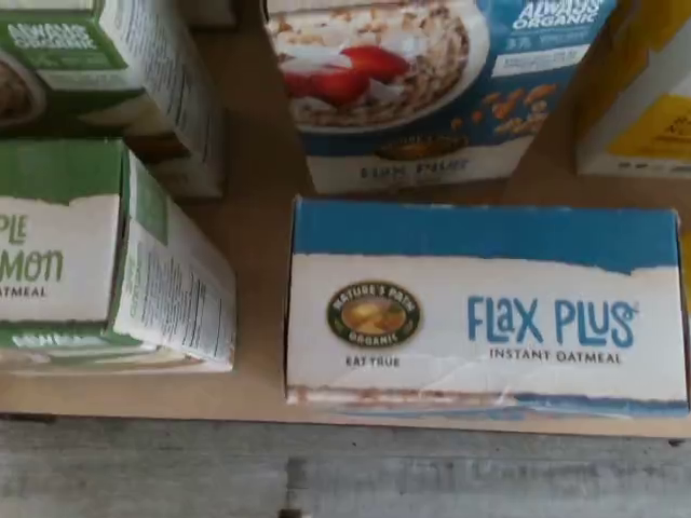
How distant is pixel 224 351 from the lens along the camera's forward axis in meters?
0.366

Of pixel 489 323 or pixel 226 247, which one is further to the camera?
pixel 226 247

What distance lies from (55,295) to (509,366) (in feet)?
0.468

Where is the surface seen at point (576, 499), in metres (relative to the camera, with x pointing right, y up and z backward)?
(0.155, -0.160, -0.459)

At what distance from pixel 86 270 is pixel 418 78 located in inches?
5.87

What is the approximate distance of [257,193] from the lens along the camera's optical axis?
1.378 ft

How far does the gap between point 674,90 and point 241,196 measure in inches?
9.95

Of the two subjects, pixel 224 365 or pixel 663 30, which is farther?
pixel 224 365

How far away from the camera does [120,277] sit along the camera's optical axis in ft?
0.688

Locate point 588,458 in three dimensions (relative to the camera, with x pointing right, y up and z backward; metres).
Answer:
(0.166, -0.132, -0.464)

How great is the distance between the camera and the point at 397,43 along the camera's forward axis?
242mm

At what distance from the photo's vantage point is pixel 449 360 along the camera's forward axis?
0.652 ft

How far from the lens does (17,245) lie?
0.210 metres

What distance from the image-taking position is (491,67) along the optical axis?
0.266m

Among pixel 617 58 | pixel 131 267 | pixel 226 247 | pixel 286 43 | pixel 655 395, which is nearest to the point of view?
pixel 655 395

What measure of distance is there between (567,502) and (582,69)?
0.968 feet

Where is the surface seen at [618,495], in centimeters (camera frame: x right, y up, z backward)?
(18.4, -15.7, -45.9)

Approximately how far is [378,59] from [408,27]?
0.070 feet

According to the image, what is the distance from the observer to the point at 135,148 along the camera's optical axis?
0.329 m

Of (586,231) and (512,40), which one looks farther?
(512,40)

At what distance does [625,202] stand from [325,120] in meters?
0.221

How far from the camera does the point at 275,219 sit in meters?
0.416

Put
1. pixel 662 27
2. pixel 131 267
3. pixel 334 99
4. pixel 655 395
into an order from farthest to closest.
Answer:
1. pixel 662 27
2. pixel 334 99
3. pixel 131 267
4. pixel 655 395
